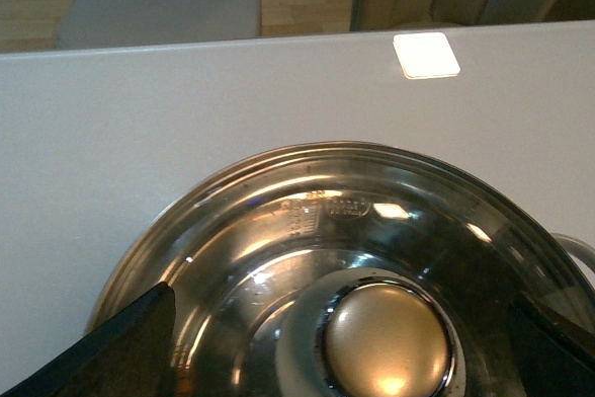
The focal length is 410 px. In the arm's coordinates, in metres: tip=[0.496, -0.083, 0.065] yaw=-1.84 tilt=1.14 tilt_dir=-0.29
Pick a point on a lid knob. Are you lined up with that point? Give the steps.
Lid knob: at (387, 346)
Where the gripper would land, going straight down: (325, 341)
Gap right in the picture ≈ 0.019 m
Gap up in the picture ≈ -0.001 m
Picture right, in the arm's axes = (cos(yaw), sin(yaw)) = (cos(-1.84), sin(-1.84)) = (-0.266, -0.964)
Picture up, in the arm's axes = (-sin(yaw), cos(yaw)) = (0.964, -0.266)
Move = gap right × picture right + gap up × picture up = 0.019 × (-0.266, -0.964) + (-0.001) × (0.964, -0.266) = (-0.006, -0.018) m
Goal = tip + move = (0.496, -0.083) + (-0.006, -0.018) = (0.490, -0.101) m
Length of the move = √((-0.006)² + (-0.018)²) = 0.019 m
Lined up (within 0.02 m)? 0.019 < 0.02, so yes
